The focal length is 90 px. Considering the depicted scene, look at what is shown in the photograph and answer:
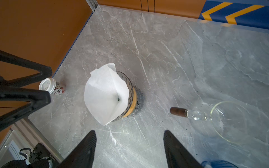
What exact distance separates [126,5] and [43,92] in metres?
0.601

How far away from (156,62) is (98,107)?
284 millimetres

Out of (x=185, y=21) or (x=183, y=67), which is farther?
(x=185, y=21)

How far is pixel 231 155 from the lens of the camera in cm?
25.7

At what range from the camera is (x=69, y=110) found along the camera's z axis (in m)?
0.425

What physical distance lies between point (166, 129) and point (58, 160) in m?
0.431

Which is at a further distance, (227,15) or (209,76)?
(227,15)

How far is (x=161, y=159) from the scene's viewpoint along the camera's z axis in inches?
11.51

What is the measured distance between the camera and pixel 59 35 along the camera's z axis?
0.511 m

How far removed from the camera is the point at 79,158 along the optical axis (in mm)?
65

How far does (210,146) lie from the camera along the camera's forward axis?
0.272 meters

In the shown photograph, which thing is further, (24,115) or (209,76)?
(209,76)

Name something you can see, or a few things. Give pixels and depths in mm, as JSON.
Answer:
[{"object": "brown handle", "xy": [179, 111], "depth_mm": 255}, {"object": "white paper coffee filter", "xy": [104, 94], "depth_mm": 234}, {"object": "dripper", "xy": [132, 93], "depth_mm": 199}]

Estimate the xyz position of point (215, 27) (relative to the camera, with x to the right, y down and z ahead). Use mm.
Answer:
(329, -196, 368)

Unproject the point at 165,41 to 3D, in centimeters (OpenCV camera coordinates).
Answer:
(14.7, -16.1, 40.4)

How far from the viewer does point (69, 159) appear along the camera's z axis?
6.2cm

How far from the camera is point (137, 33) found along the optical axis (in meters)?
0.452

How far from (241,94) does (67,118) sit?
0.641 metres
